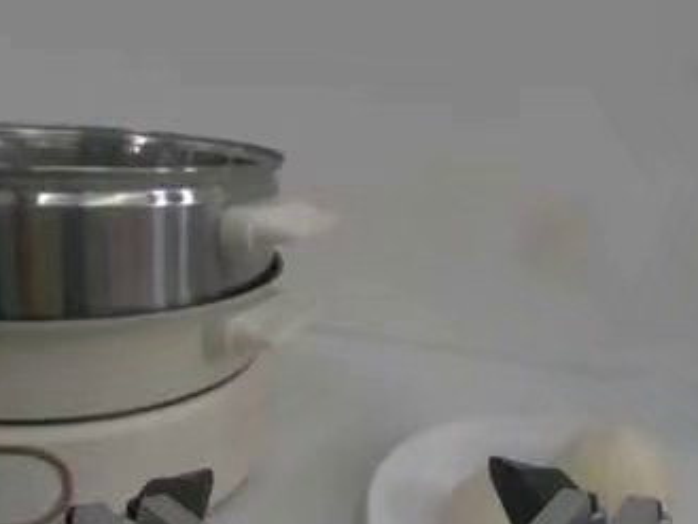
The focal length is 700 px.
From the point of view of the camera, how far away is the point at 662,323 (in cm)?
73.0

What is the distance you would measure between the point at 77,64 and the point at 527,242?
1.752ft

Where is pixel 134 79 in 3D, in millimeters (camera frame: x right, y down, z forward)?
(-239, -202, 784)

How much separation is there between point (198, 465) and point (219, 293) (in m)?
0.110

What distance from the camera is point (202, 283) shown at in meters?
0.384

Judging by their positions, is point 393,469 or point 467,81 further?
point 467,81

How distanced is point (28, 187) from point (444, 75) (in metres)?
0.500

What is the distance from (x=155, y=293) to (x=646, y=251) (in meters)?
0.540

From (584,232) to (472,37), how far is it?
227 mm

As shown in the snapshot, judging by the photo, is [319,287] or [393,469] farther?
[319,287]

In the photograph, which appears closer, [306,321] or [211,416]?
[211,416]

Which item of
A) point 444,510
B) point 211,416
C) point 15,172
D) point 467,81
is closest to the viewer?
point 15,172

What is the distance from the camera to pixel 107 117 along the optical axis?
79.5 cm

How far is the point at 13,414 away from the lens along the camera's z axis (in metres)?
0.351

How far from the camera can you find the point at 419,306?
765 mm

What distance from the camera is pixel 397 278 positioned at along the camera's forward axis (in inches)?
30.10

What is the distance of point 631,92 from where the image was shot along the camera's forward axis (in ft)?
2.312

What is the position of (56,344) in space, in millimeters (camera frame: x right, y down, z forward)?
(-148, 42, 345)

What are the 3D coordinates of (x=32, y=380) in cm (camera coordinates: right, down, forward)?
(-16.2, 6.1, 34.7)

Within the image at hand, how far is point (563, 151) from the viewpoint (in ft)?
2.370

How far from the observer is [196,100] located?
0.776m

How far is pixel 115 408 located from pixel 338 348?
0.431 metres

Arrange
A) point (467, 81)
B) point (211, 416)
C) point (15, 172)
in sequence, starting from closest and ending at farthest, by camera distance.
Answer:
point (15, 172) < point (211, 416) < point (467, 81)
